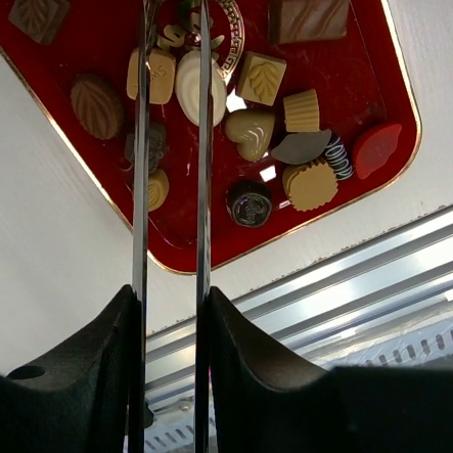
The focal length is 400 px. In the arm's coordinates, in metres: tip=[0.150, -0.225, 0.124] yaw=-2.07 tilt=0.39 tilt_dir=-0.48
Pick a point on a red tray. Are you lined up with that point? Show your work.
Red tray: at (90, 40)
Where the gripper would land: (172, 191)
Error right in the picture ≈ -0.043 m
Error up in the picture ≈ 0.083 m
Picture right, in the arm's axes = (cos(yaw), sin(yaw)) = (cos(-2.07), sin(-2.07)) = (-0.479, -0.878)
Picture up, in the arm's axes = (-sin(yaw), cos(yaw)) = (0.878, -0.479)
Move = error right × picture right + error up × picture up = -0.043 × (-0.479, -0.878) + 0.083 × (0.878, -0.479) = (0.093, -0.002) m
Target = tip + move = (0.150, -0.225) + (0.093, -0.002) = (0.243, -0.227) m
Length of the move = √(0.093² + (-0.002)²) = 0.093 m
Lined up (within 0.02 m)? 0.093 ≥ 0.02, so no
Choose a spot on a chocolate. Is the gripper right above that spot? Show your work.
Chocolate: at (308, 184)
Where the gripper would land: (172, 191)
Error right in the picture ≈ 0.077 m
Error up in the picture ≈ 0.012 m
Picture right, in the arm's axes = (cos(yaw), sin(yaw)) = (cos(-2.07), sin(-2.07)) = (-0.479, -0.878)
Picture up, in the arm's axes = (-sin(yaw), cos(yaw)) = (0.878, -0.479)
Move = error right × picture right + error up × picture up = 0.077 × (-0.479, -0.878) + 0.012 × (0.878, -0.479) = (-0.026, -0.073) m
Target = tip + move = (0.150, -0.225) + (-0.026, -0.073) = (0.124, -0.298) m
Length of the move = √((-0.026)² + (-0.073)²) = 0.077 m
Lined up (within 0.02 m)? 0.077 ≥ 0.02, so no
